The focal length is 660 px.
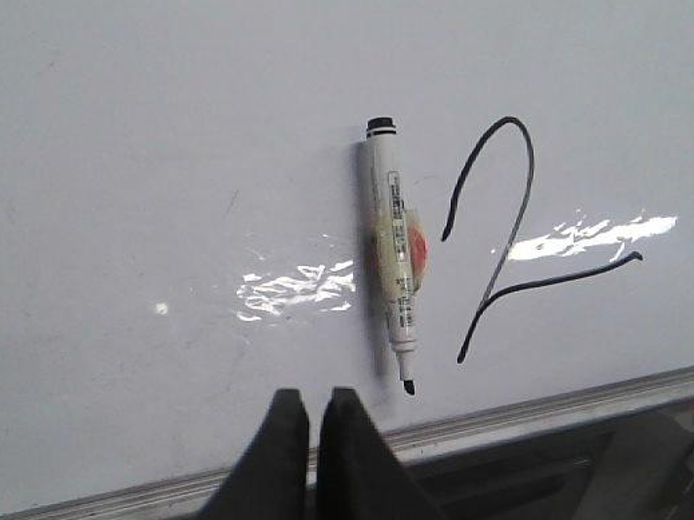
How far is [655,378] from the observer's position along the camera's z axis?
399mm

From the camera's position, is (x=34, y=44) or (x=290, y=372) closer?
(x=34, y=44)

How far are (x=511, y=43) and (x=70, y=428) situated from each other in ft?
0.966

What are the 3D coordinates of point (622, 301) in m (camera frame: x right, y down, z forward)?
(0.159, 0.024, 0.391)

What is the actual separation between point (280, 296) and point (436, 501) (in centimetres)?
15.3

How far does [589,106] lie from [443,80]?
0.092 m

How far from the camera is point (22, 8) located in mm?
278

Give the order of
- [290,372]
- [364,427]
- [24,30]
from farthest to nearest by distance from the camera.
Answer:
1. [290,372]
2. [24,30]
3. [364,427]

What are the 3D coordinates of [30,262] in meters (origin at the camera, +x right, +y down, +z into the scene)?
(-0.137, 0.001, 0.282)

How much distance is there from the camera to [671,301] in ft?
1.324

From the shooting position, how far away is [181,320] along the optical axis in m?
0.305

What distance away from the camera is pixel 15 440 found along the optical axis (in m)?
0.280

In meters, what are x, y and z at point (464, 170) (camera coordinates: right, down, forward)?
(0.063, -0.048, 0.355)

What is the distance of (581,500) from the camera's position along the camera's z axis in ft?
1.738

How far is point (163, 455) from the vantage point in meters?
0.301

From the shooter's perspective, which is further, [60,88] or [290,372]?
[290,372]

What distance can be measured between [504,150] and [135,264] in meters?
0.203

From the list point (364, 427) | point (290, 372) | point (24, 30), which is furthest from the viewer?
point (290, 372)

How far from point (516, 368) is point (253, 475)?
0.305 meters

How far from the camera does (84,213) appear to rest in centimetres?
28.9

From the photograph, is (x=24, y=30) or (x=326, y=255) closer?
(x=24, y=30)

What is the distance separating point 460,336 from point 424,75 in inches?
5.46

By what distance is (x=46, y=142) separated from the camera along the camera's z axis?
283 millimetres
